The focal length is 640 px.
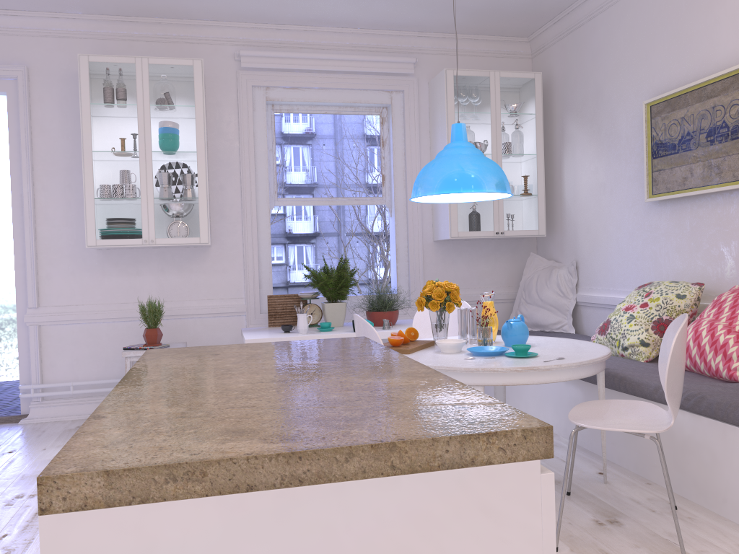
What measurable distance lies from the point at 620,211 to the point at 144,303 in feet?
11.5

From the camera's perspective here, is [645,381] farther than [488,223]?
No

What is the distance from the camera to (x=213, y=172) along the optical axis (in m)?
4.91

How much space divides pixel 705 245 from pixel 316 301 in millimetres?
2807

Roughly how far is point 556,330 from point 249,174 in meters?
2.67

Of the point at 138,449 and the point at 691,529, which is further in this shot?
the point at 691,529

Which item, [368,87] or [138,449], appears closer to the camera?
[138,449]

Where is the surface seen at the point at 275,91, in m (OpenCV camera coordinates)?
(-0.74, -1.46, 5.05)

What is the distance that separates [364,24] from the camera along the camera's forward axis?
499 centimetres

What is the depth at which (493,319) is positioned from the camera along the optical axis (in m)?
3.37

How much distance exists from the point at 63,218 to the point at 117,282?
598mm

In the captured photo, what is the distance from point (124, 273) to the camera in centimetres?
477

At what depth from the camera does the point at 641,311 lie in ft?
11.8

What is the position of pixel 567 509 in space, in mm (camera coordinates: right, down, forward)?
(840, 986, 2713)

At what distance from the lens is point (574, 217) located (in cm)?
494

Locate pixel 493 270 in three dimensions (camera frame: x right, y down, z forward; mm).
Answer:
(1061, -58, 5456)

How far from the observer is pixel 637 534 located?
2.45 meters

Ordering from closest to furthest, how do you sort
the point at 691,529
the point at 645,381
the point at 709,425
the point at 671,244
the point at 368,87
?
the point at 691,529 → the point at 709,425 → the point at 645,381 → the point at 671,244 → the point at 368,87

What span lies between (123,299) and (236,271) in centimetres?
85

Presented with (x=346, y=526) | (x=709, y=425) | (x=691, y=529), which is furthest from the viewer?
(x=709, y=425)

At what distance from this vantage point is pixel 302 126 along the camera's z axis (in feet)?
17.1

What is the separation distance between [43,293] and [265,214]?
67.4 inches

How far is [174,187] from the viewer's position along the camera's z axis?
447 cm
